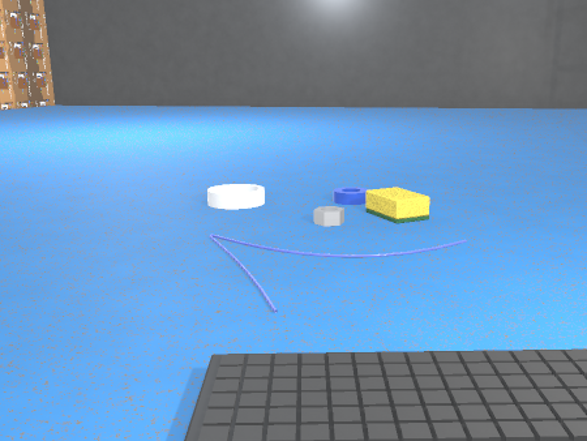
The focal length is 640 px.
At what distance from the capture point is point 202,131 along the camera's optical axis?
2307mm

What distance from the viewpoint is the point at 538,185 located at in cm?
117.8

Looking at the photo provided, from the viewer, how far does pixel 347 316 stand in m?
0.570

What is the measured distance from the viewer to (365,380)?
1.363 feet

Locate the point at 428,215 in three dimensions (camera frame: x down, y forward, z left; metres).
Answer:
(-0.007, 0.927, -0.197)

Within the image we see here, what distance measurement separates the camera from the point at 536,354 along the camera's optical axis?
0.448m

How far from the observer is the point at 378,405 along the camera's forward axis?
1.264 feet

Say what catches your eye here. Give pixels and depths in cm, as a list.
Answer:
- keyboard (511, 411): 37.3 cm
- sponge (398, 205): 90.0 cm
- nut (329, 215): 89.5 cm

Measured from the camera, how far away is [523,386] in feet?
1.318

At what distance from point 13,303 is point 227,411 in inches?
13.07

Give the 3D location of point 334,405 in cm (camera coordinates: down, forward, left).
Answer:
(11.3, 38.6, -2.5)

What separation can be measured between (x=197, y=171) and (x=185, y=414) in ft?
3.358

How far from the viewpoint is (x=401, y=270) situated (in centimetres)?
69.6
